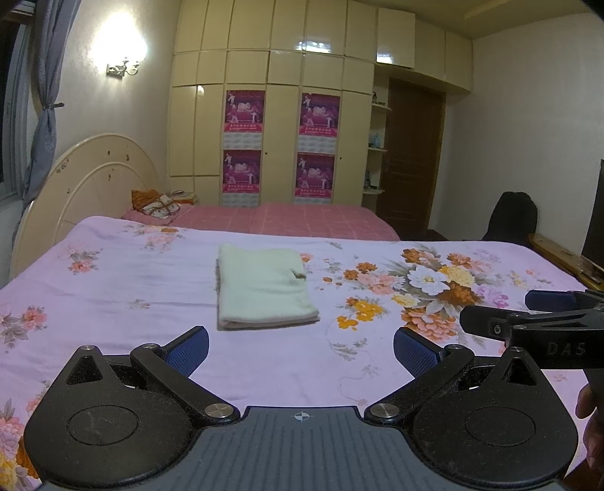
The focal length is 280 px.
What depth does the camera see the lilac floral bedspread at (113, 298) at?
Options: 0.46 m | 1.11 m | 0.71 m | 1.73 m
-> 0.46 m
Ranking the spot at (423, 213) and the pale green cloth at (264, 288) by distance from the camera, which comes out farther?
Options: the pale green cloth at (264, 288) | the spot at (423, 213)
-> the spot at (423, 213)
Please tell me the depth of the spot at (355, 72) as seen from the camera.
Options: 1.27 m | 2.25 m
-> 2.25 m
